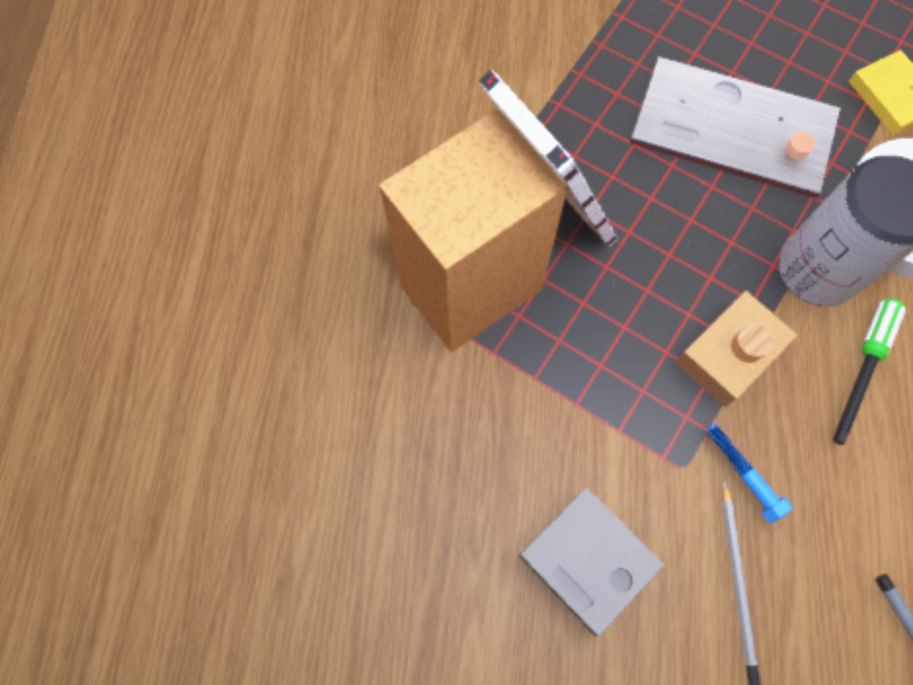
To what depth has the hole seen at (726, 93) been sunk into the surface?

About 0.4 cm

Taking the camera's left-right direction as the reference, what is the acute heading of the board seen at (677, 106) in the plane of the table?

About 20°

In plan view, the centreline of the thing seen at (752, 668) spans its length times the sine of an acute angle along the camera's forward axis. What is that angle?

About 88°

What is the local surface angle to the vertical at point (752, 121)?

About 90°

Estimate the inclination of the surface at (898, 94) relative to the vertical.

About 89°

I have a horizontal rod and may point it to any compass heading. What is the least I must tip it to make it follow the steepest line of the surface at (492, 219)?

About 0°

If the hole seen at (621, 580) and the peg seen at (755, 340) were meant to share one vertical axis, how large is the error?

About 19.4 cm

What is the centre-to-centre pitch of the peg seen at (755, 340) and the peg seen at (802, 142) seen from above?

About 19.2 cm

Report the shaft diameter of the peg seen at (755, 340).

About 2.5 cm

